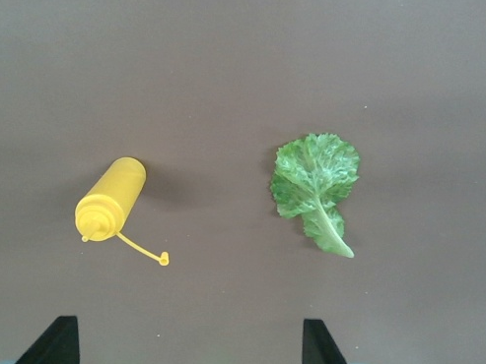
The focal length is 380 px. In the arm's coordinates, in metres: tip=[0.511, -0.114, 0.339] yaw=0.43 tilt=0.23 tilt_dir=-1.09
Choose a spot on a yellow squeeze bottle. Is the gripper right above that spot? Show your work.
Yellow squeeze bottle: pixel (102, 212)
Going straight down, the gripper lands at: (204, 144)
Gap right in the image ≈ -0.094 m
Gap up in the image ≈ -0.027 m
Image right, in the arm's axes = (cos(yaw), sin(yaw)) = (cos(0.43), sin(0.43)) = (0.909, 0.417)
Image up, in the arm's axes = (-sin(yaw), cos(yaw)) = (-0.417, 0.909)
Move = gap right × image right + gap up × image up = -0.094 × (0.909, 0.417) + (-0.027) × (-0.417, 0.909) = (-0.074, -0.064) m
Goal = tip + move = (0.511, -0.114) + (-0.074, -0.064) = (0.437, -0.178) m
Length of the move = √((-0.074)² + (-0.064)²) = 0.098 m
Lined up (within 0.02 m)? 0.098 ≥ 0.02, so no
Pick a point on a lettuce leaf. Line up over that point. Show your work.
Lettuce leaf: pixel (313, 177)
Going straight down, the gripper lands at: (204, 144)
Gap right in the image ≈ 0.138 m
Gap up in the image ≈ -0.040 m
Image right, in the arm's axes = (cos(yaw), sin(yaw)) = (cos(0.43), sin(0.43)) = (0.909, 0.417)
Image up, in the arm's axes = (-sin(yaw), cos(yaw)) = (-0.417, 0.909)
Move = gap right × image right + gap up × image up = 0.138 × (0.909, 0.417) + (-0.040) × (-0.417, 0.909) = (0.142, 0.021) m
Goal = tip + move = (0.511, -0.114) + (0.142, 0.021) = (0.653, -0.093) m
Length of the move = √(0.142² + 0.021²) = 0.144 m
Lined up before the move (within 0.02 m)? 0.144 ≥ 0.02, so no
